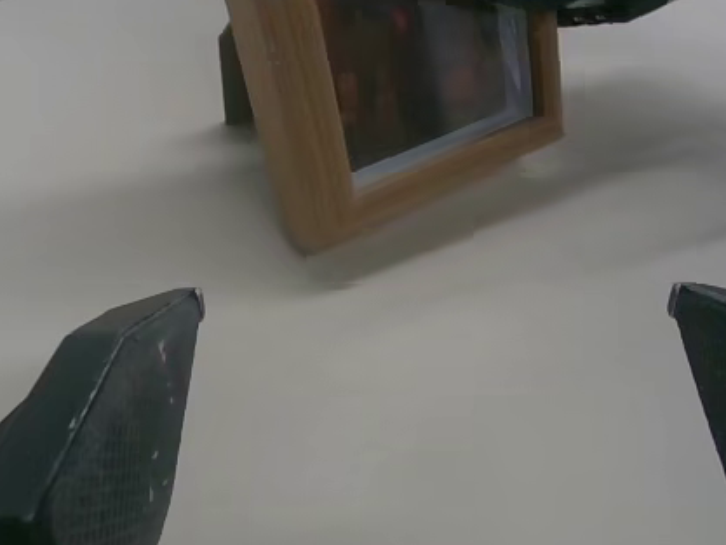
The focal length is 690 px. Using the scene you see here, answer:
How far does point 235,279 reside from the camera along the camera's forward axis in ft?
0.784

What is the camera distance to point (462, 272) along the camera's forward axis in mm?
258

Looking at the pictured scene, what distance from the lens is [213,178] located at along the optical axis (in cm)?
27.2

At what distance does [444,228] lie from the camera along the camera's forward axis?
0.894ft

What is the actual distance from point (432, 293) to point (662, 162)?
0.144 m

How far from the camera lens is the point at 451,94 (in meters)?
0.260

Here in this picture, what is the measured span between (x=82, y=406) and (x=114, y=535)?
1.4 cm

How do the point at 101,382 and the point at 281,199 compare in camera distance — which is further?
the point at 281,199

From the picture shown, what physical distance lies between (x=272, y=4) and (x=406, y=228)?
100mm

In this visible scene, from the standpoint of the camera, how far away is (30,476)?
2.32 inches

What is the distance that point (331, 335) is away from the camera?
0.228 metres

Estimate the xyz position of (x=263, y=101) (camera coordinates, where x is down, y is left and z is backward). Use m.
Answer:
(-0.057, 0.033, -0.227)

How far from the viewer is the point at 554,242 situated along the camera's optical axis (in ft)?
0.901

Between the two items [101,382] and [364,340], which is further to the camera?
[364,340]

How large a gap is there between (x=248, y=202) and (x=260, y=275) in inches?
1.49

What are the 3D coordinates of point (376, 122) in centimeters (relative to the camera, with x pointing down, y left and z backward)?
(-5.4, -0.5, -24.6)

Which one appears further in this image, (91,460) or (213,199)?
(213,199)

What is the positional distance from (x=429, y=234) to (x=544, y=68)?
0.082 metres

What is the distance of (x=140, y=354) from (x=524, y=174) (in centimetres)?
25.0

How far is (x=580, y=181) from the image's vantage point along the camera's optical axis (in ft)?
0.993

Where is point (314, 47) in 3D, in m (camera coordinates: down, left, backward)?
(-0.073, 0.016, -0.220)
